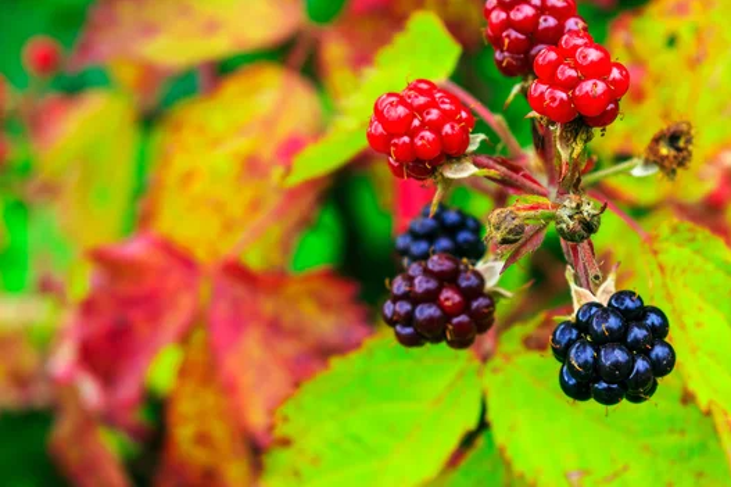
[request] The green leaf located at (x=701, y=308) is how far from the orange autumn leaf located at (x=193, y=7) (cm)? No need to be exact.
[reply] It comes to 14cm.
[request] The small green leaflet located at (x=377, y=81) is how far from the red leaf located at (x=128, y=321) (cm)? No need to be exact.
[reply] It comes to 8cm.
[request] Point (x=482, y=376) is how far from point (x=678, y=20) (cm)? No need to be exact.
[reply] It comes to 8cm.
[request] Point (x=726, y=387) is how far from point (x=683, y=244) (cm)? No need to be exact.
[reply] It comes to 2cm.
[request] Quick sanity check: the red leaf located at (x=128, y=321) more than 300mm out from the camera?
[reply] No
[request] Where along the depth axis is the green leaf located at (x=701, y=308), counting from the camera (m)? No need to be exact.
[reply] I'd say 0.18m.
